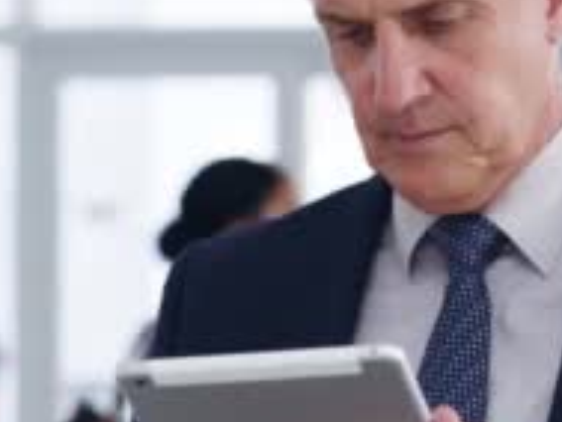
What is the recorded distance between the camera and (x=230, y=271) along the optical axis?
83.3 inches

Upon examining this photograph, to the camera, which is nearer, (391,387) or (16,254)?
(391,387)

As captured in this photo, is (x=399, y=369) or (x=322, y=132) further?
(x=322, y=132)

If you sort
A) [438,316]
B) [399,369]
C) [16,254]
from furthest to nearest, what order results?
1. [16,254]
2. [438,316]
3. [399,369]

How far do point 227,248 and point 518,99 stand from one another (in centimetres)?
28

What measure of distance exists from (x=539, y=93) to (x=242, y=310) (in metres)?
0.27

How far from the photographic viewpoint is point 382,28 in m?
1.93

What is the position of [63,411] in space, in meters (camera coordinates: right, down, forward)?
(-0.78, 0.72, 10.28)

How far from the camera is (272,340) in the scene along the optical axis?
206 centimetres

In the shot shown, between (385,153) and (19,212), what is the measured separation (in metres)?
8.48

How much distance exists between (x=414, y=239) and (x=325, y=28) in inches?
7.4

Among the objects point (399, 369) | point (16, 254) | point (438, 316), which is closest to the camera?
point (399, 369)

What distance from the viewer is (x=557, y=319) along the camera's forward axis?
200cm

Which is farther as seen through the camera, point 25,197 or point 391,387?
point 25,197

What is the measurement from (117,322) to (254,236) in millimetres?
8194

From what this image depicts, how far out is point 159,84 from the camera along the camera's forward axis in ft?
34.2

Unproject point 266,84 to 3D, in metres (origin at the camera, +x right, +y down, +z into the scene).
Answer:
(-0.05, -0.46, 10.41)

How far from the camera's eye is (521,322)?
2000mm

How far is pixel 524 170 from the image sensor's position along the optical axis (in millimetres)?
2028

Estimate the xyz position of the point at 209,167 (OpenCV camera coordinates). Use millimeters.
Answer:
(-125, -76, 5044)

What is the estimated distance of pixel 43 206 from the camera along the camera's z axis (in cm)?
1037

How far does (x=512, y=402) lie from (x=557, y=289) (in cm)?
9

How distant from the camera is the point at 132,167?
1036 cm
